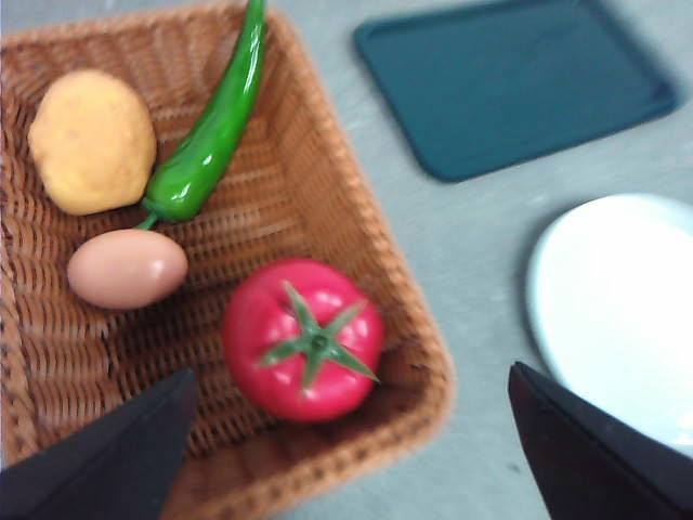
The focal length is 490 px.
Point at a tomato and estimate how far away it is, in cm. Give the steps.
Pixel: (304, 335)
Opposite edges: (287, 418), (316, 261)
Span in the image = √((316 − 287)² + (418 − 261)²) = 160 px
Actual span ≈ 7.5 cm
Depth = focal length × actual span / span in the image = 490 × 7.5 / 160 = 23.0 cm
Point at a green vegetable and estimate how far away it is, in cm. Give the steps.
Pixel: (186, 178)
Opposite edges: (163, 219), (263, 37)
Span in the image = √((263 − 163)² + (219 − 37)²) = 208 px
Actual span ≈ 13.1 cm
Depth = focal length × actual span / span in the image = 490 × 13.1 / 208 = 30.9 cm
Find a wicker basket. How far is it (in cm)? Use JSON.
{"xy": [292, 195], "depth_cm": 32.9}
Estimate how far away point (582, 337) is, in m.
0.326
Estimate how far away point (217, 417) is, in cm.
26.9
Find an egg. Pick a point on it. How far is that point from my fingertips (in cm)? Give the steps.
Where the fingertips would meet: pixel (358, 378), depth ≈ 12.3 cm
Egg: pixel (126, 270), depth ≈ 25.7 cm
Forward = object depth − fingertip depth = 25.7 − 12.3 = 13.4 cm
Right of the fingertips ≈ -12.0 cm
Down from the fingertips ≈ -2.5 cm
Straight-line distance = √(forward² + right² + down²) = √(13.4² + (-12.0)² + (-2.5)²) = 18.2 cm
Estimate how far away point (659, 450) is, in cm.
8.1
